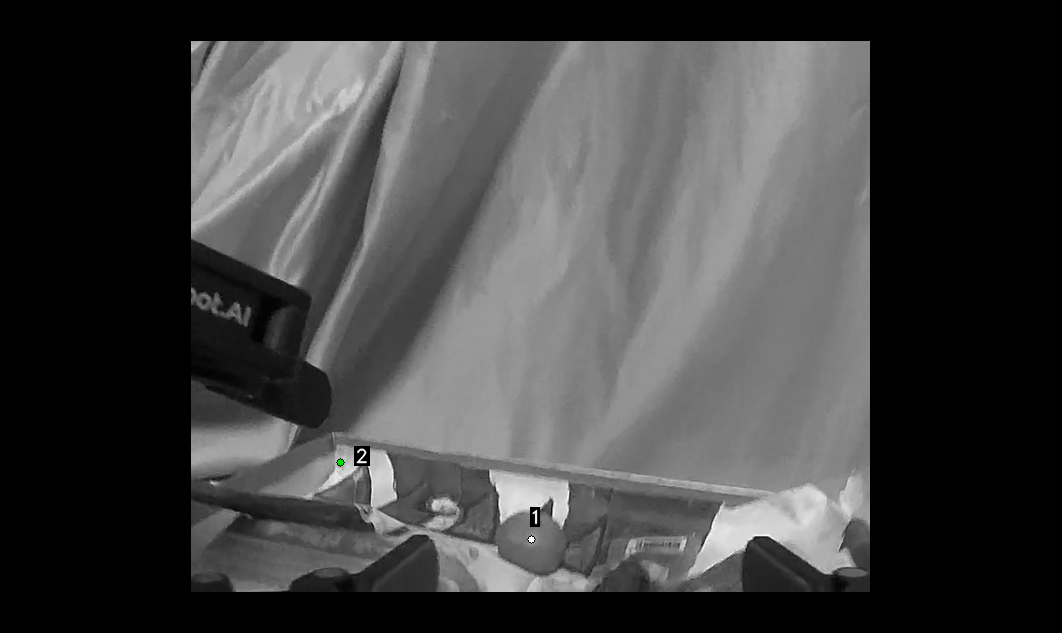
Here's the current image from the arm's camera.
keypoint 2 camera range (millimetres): 365
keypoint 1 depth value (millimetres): 260
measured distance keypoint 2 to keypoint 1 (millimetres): 171
